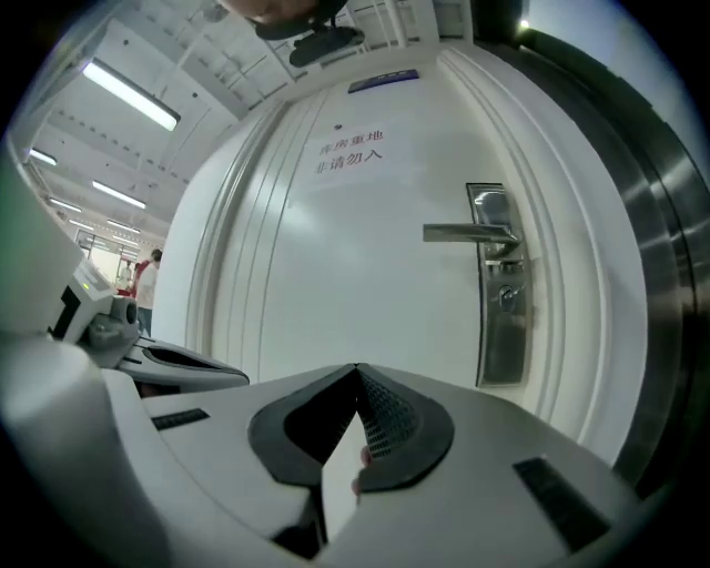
Query: Please tell me the depth of the surface at (294, 204) as seen from the camera. I need it in cm.
Result: About 39.2 centimeters.
Query: For this image, determine the depth of the surface at (384, 189). I need it in cm.
Result: About 30.1 centimeters.
Query: distance from camera to the surface at (477, 342)? I need it in cm.
Result: About 19.8 centimeters.
Query: Find the depth of the surface at (330, 231). I need it in cm.
Result: About 33.0 centimeters.
Query: How far does the surface at (484, 308) lie from the point of view of this shot? I need it in cm.
Result: About 19.9 centimeters.
Query: What is the true 3D distance from the surface at (353, 303) to the surface at (235, 184)? I need it in cm.
Result: About 67.5 centimeters.
Query: i need the depth for the surface at (353, 303)
I need it in cm.
Result: About 28.1 centimeters.
